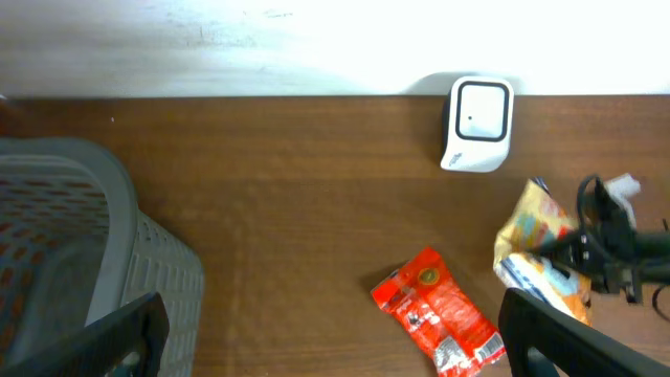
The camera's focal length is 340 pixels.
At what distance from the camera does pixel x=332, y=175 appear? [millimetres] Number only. 549
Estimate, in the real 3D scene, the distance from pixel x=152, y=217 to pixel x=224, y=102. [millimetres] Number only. 227
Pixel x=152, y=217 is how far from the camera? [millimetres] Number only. 527
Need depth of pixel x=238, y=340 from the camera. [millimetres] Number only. 469
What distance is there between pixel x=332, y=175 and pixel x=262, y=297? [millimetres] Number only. 213
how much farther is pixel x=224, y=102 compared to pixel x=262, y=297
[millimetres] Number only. 107
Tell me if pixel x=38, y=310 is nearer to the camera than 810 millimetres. Yep.
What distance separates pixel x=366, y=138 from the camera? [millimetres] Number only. 569
